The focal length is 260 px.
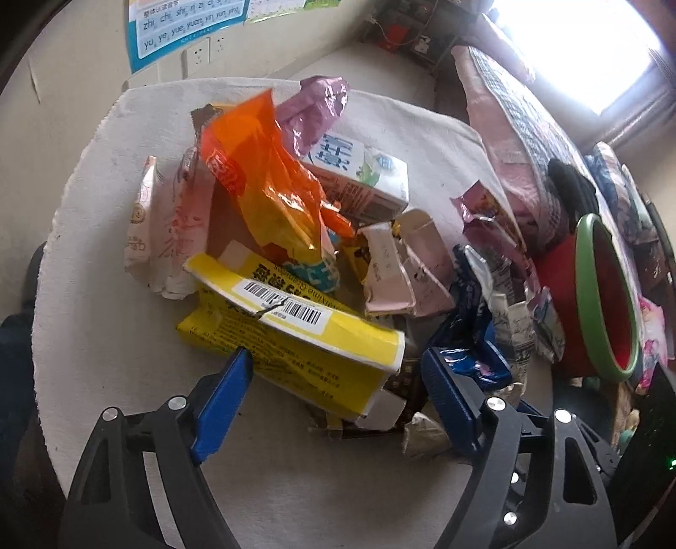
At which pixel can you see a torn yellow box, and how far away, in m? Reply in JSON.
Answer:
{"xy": [304, 338], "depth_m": 0.104}

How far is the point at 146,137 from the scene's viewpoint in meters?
0.167

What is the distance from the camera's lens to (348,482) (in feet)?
0.468

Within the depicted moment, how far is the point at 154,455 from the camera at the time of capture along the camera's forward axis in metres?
0.107

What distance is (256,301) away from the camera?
0.111 m

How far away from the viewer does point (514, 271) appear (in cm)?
21.3

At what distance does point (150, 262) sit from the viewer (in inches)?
4.78

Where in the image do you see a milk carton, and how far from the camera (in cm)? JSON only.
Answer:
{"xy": [359, 173], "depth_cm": 17.1}

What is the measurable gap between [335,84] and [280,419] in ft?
0.830

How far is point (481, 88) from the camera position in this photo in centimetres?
59.5

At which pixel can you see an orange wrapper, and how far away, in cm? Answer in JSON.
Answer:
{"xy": [262, 178], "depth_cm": 11.5}

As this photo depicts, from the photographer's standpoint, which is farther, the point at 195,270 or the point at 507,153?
the point at 507,153

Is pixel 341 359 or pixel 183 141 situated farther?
pixel 183 141

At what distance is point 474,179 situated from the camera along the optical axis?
0.294 metres

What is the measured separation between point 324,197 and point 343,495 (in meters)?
0.199

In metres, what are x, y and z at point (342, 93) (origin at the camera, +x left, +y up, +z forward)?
(-0.004, 0.163, 0.179)

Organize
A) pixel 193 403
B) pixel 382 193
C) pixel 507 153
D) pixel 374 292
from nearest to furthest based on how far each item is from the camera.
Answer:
pixel 193 403 → pixel 374 292 → pixel 382 193 → pixel 507 153

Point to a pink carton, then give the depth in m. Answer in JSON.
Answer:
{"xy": [406, 270], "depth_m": 0.136}

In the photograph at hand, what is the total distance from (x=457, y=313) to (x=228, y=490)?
0.197 m

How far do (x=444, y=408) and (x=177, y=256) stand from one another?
0.489 feet

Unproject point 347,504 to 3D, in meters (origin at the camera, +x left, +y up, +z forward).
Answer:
(-0.007, -0.158, 0.136)

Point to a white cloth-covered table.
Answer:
(106, 338)
